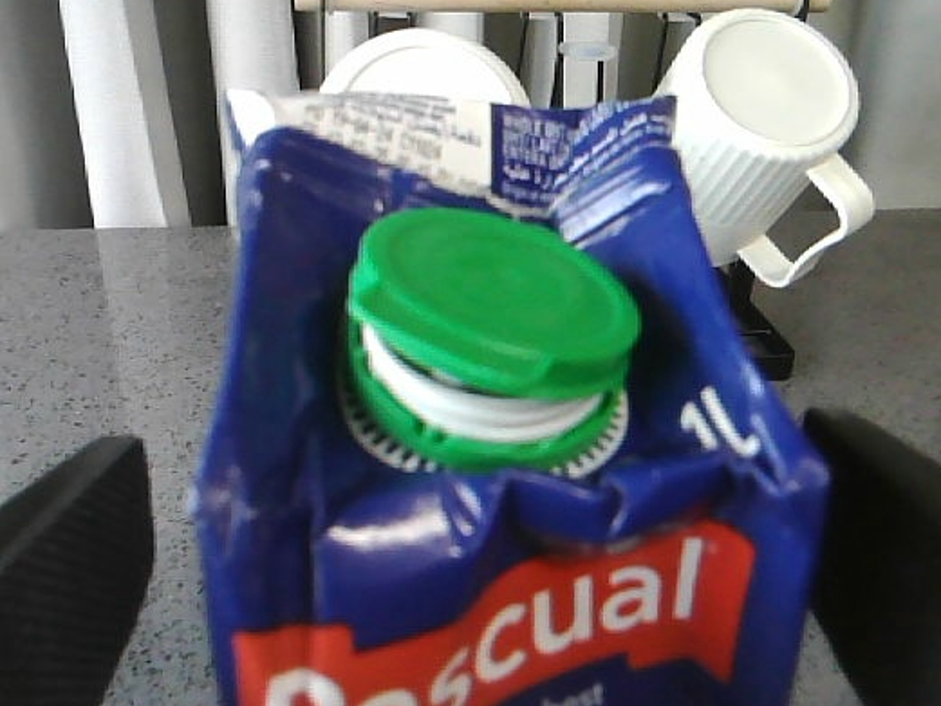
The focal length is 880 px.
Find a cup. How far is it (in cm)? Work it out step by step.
Location: (766, 94)
Edges: (734, 11), (811, 267)
Size in the image = sqrt((811 - 734)^2 + (267 - 11)^2) = 267 px
Real size ≈ 11.3 cm
Distance from the camera = focal length * real size / size in the image = 880 * 11.3 / 267 = 37.2 cm
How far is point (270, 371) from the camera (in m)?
0.09
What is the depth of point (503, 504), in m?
0.08
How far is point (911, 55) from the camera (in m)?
0.61
